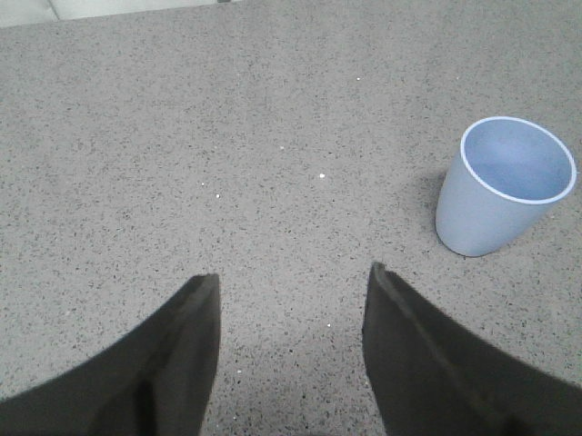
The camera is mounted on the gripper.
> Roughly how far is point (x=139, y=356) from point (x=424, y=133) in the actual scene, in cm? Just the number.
43.5
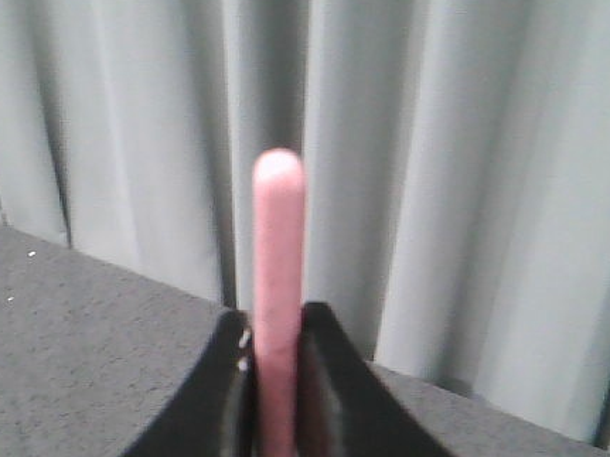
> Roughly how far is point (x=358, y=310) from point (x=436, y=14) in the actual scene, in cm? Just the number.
30.9
